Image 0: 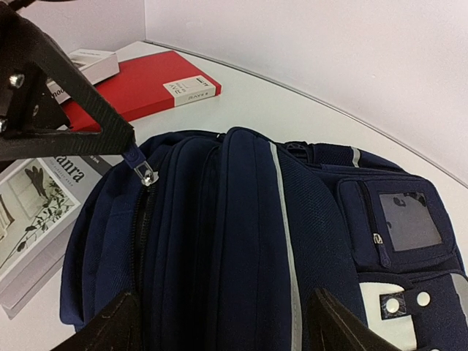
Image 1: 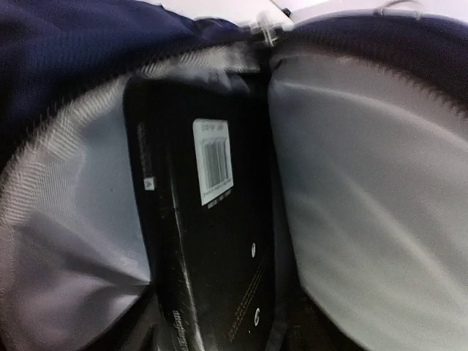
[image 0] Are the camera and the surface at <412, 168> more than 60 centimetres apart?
no

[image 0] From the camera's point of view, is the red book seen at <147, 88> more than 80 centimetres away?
no

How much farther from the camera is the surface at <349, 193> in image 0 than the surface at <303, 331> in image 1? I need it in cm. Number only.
19.7

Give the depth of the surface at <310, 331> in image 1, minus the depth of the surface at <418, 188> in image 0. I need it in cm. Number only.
-20.3

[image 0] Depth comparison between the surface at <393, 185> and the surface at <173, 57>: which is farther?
surface at <173, 57>

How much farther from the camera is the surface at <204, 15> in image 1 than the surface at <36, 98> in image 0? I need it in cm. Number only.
16.6

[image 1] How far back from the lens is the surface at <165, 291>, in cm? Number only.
8.8

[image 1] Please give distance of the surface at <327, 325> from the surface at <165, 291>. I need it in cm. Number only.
6.0

